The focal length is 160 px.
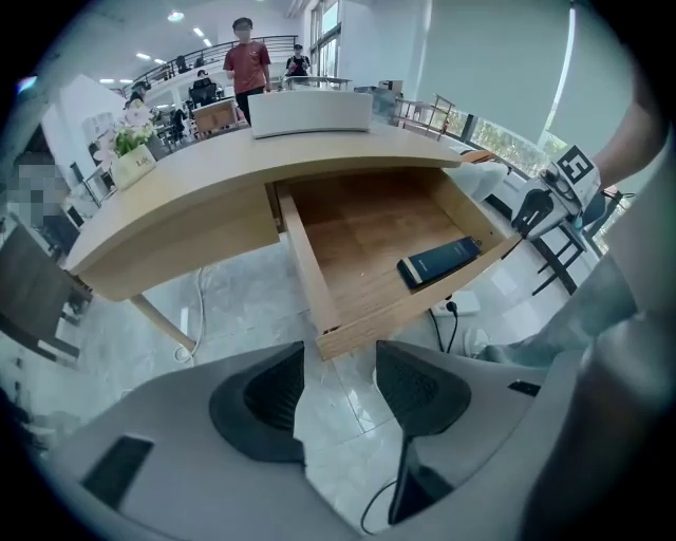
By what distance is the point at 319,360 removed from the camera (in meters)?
0.440

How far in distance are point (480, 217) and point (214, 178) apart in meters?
0.426

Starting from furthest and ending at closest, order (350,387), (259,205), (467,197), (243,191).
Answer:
(350,387)
(467,197)
(259,205)
(243,191)

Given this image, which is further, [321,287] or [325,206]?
[325,206]

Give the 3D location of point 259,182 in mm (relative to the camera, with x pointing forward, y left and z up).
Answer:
(150, 87, 91)

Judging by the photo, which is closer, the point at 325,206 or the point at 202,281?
the point at 325,206

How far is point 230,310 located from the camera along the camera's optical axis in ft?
1.669

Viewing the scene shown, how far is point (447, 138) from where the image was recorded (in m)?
1.391

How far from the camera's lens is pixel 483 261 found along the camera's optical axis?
0.650 ft

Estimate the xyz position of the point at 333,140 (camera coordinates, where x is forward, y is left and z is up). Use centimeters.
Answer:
(22.7, 1.1, 21.2)

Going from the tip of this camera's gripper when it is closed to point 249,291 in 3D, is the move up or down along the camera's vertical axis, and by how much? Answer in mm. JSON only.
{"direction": "down", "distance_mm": 42}

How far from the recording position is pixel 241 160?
165mm

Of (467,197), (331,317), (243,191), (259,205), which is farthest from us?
(467,197)

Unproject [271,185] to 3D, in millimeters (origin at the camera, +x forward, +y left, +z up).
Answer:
(203, 96, 115)

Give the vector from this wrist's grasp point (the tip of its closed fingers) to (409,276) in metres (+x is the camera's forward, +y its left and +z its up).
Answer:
(0.100, -0.088, 0.039)

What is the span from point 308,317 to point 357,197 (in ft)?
1.324

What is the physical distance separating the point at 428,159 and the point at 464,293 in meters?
0.600

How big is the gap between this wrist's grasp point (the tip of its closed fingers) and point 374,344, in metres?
0.430

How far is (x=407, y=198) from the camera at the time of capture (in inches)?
12.76

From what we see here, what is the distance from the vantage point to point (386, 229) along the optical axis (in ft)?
0.880

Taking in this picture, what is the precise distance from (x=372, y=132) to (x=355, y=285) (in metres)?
0.356

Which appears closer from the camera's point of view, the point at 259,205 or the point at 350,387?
the point at 259,205

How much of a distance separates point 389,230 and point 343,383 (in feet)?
1.419

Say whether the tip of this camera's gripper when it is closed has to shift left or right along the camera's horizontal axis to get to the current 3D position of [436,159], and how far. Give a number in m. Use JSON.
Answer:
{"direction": "right", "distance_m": 0.157}

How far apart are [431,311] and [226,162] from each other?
2.260ft

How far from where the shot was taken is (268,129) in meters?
0.240

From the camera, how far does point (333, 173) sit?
32.5 cm
